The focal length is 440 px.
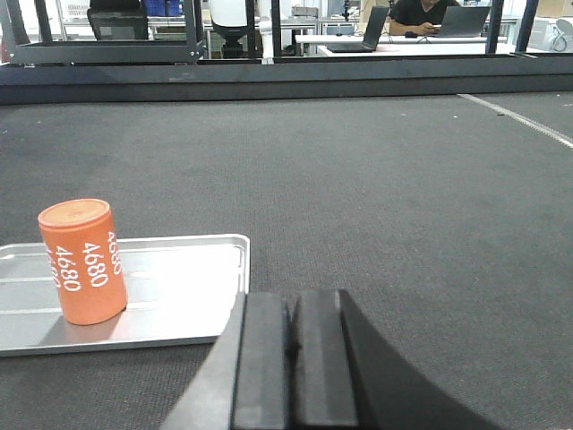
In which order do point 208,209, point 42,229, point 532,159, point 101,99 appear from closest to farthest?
point 42,229
point 208,209
point 532,159
point 101,99

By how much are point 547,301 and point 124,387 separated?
1.036 ft

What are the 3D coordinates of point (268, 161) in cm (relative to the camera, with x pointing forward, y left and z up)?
(64.7, 2.4, 5.5)

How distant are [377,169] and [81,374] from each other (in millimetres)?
447

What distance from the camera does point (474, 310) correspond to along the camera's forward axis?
0.34m

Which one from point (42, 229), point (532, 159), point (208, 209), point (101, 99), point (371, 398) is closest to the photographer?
point (371, 398)

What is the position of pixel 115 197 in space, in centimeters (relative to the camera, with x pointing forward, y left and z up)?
(53.3, 20.3, 0.2)

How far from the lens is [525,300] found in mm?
350

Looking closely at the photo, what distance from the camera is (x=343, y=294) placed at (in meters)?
0.11

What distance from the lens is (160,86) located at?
1010 mm

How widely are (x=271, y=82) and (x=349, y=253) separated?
69.1cm

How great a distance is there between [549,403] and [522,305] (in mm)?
95

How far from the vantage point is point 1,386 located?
0.896 ft

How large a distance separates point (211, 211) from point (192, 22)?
4.613 feet

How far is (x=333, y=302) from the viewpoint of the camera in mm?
104

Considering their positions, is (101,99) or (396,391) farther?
(101,99)

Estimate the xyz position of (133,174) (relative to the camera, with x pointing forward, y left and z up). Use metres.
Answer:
(0.603, 0.205, 0.034)

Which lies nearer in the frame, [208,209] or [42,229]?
[42,229]

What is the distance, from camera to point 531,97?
104.2 cm

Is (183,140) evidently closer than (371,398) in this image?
No

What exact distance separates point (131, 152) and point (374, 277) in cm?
46.1

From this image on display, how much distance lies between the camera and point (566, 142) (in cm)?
71.6

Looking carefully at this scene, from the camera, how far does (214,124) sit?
0.84 m
